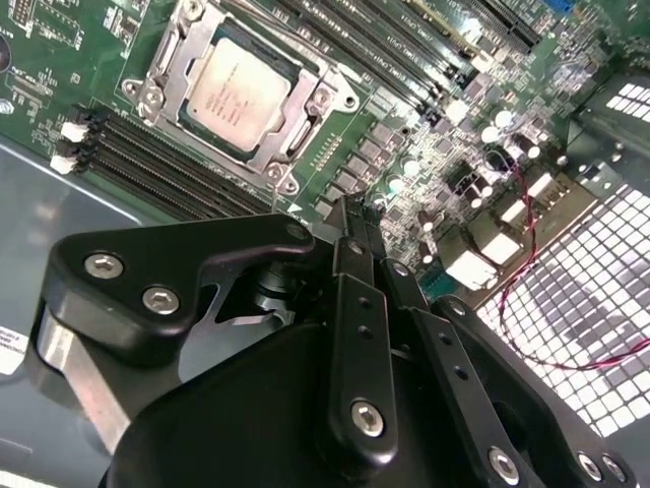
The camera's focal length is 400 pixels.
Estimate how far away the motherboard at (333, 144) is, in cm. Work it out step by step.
Real size ≈ 28.9 cm
Edges: (22, 144), (565, 144)
Size in the image = 565 − 22 = 543 px
Distance from the camera = focal length × real size / size in the image = 400 × 28.9 / 543 = 21.3 cm
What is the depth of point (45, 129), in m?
0.212
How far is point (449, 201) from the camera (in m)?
0.226
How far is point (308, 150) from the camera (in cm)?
21.3
